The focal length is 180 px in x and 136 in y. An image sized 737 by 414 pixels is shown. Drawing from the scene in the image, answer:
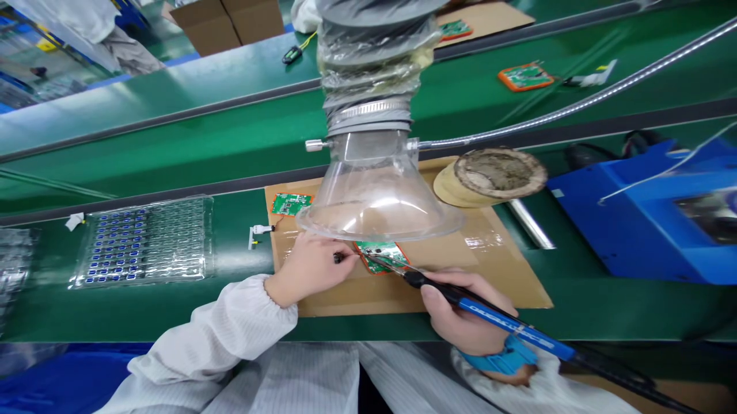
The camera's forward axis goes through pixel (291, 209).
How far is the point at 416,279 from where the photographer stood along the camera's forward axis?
22.1cm

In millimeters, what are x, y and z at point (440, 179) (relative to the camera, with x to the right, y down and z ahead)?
(239, -65, 294)

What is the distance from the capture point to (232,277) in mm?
342

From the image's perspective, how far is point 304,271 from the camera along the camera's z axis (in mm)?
235

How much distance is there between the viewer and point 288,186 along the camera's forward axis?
36.8 cm

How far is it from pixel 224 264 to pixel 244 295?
140 mm

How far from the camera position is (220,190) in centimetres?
41.1

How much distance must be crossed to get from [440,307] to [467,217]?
0.199 metres

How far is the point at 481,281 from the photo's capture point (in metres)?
0.193

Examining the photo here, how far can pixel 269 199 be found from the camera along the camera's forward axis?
36.6 centimetres

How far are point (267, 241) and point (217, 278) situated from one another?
0.133 m

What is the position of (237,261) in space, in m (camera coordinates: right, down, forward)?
(-0.106, 0.130, 0.352)

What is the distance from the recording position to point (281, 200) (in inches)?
13.91

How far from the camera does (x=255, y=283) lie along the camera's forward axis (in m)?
0.258

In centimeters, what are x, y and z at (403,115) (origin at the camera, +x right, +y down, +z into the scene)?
(9.7, -10.8, 15.8)
